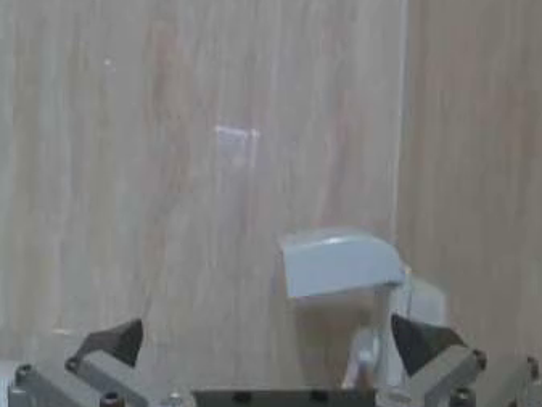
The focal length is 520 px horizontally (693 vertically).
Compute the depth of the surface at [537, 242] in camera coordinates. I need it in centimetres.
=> 41.3 centimetres, roughly.
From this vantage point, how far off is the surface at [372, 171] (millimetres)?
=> Approximately 561 millimetres.
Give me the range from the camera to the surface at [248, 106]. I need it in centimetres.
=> 55.9 centimetres, roughly.
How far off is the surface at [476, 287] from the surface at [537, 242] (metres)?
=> It comes to 0.096 metres.
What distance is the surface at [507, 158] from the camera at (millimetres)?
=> It's 459 millimetres away.
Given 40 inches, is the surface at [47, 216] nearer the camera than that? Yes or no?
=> yes
